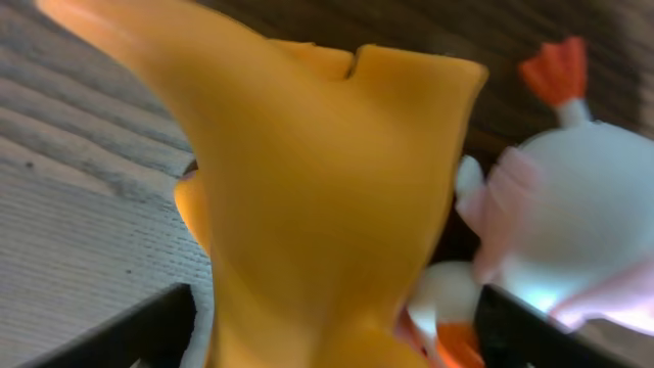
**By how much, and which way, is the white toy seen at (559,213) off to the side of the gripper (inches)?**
2.4in to the right to line up with the white toy seen at (559,213).

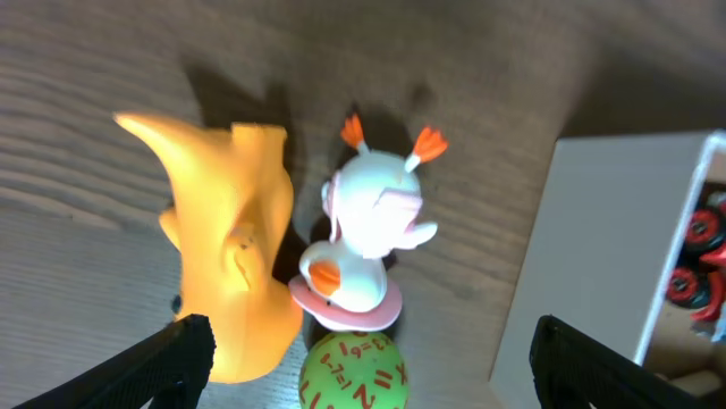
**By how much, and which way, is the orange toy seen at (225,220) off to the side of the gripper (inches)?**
2.5in to the left to line up with the orange toy seen at (225,220).

